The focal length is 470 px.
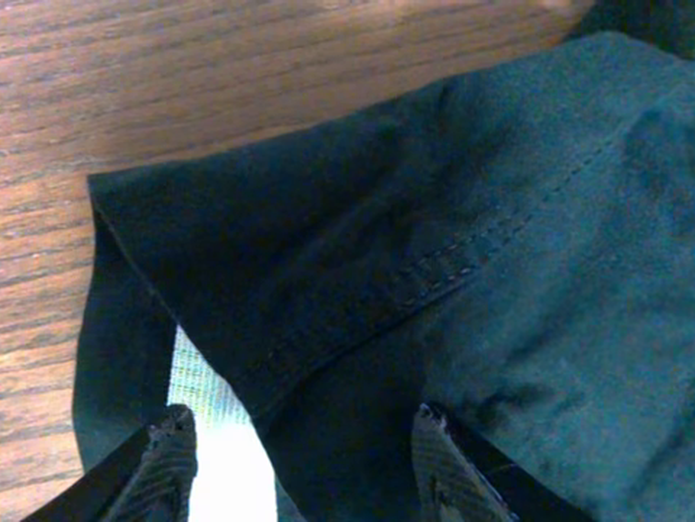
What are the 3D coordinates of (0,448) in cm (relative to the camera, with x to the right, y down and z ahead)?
(-9.1, 4.9, 11.5)

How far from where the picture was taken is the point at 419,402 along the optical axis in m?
0.11

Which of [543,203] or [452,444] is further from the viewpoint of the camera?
[543,203]

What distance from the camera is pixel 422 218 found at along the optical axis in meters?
0.11

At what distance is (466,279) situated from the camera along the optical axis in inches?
4.43

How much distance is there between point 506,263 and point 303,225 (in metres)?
0.05

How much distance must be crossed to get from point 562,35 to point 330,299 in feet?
0.32

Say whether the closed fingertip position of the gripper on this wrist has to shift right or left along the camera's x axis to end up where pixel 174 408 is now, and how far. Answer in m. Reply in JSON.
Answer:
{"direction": "left", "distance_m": 0.024}

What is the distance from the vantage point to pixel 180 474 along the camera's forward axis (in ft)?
0.27

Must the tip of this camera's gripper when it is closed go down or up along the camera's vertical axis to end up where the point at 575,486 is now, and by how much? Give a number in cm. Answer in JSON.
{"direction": "down", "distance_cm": 2.4}

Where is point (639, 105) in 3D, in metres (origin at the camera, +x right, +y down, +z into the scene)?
(0.074, -0.039, 0.125)

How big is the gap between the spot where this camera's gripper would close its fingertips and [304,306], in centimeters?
2.5

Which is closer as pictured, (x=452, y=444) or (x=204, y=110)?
(x=452, y=444)

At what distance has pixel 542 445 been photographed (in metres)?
0.12

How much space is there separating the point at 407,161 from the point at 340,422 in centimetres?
6.1

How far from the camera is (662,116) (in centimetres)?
12.7

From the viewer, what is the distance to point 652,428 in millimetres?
128

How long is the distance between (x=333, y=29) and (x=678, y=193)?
0.326 ft

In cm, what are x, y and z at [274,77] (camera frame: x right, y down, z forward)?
(-1.9, -4.8, 12.1)

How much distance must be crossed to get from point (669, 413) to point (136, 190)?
5.63 inches

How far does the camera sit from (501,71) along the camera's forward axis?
0.378 ft

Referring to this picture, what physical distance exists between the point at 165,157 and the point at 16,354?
0.06 meters

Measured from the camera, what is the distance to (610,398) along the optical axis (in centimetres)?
12.5

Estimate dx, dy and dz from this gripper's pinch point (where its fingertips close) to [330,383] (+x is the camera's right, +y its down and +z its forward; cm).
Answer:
(0.5, -0.7, 0.9)

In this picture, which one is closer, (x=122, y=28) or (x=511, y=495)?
(x=511, y=495)
